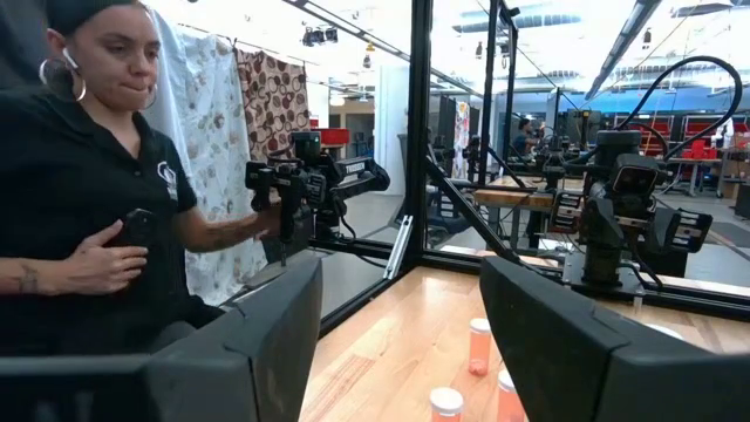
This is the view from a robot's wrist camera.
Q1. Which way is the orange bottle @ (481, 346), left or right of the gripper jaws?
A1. Right, that's it.

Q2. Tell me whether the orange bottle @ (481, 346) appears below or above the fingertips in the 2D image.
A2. In the 2D image, the orange bottle @ (481, 346) is below the fingertips.

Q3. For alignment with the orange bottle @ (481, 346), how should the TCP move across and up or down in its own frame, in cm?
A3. The gripper should go 11.6cm right and 24.6cm down.

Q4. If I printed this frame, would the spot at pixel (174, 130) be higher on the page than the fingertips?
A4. Yes.

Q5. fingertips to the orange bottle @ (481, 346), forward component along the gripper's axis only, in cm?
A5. 26.2cm.

